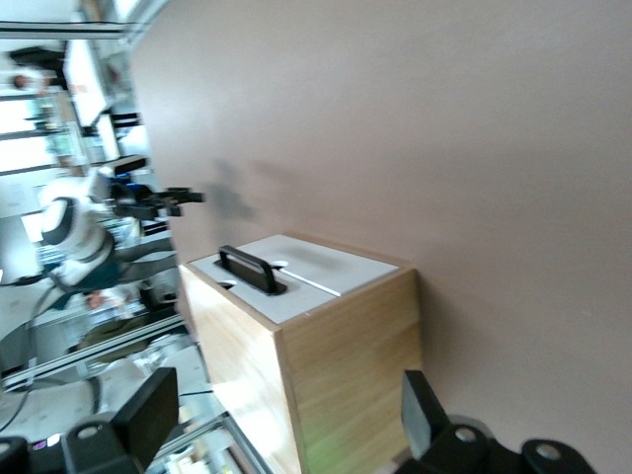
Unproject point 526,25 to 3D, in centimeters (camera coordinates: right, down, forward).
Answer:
(16.9, -17.4, 30.7)

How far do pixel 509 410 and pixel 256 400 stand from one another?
0.987 ft

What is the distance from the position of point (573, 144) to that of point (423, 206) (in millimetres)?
171

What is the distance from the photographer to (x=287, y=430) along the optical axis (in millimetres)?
415

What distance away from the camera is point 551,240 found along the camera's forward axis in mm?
338

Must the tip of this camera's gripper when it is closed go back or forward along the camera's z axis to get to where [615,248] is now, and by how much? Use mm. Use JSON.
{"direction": "forward", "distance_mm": 136}

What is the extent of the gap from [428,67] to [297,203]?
348mm

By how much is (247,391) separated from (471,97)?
0.443 m

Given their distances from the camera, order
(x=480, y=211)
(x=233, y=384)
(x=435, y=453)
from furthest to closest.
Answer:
(x=233, y=384) > (x=480, y=211) > (x=435, y=453)

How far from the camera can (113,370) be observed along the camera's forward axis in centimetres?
101.8

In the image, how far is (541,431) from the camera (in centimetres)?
40.0

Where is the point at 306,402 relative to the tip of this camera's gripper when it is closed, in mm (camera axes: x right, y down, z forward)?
(-2, 117, 247)

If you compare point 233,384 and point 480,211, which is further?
point 233,384

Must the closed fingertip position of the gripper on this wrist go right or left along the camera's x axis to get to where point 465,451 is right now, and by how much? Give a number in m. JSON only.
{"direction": "right", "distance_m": 0.049}

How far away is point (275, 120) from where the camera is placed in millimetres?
669

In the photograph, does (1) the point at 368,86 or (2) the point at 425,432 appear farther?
(1) the point at 368,86

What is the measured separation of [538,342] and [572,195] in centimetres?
15.2

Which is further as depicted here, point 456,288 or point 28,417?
point 28,417

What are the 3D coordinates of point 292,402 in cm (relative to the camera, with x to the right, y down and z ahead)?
(-2.7, 17.2, 40.1)

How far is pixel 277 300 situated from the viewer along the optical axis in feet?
1.470

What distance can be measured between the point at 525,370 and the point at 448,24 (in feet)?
1.170

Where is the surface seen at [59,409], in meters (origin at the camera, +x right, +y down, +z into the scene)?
(-0.609, 0.401, 0.890)

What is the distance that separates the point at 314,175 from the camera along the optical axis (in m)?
0.615

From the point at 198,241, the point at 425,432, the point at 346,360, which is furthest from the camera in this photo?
the point at 198,241

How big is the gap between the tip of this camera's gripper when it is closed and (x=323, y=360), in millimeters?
265

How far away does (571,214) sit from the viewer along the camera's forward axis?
319mm

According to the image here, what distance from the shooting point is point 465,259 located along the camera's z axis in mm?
420
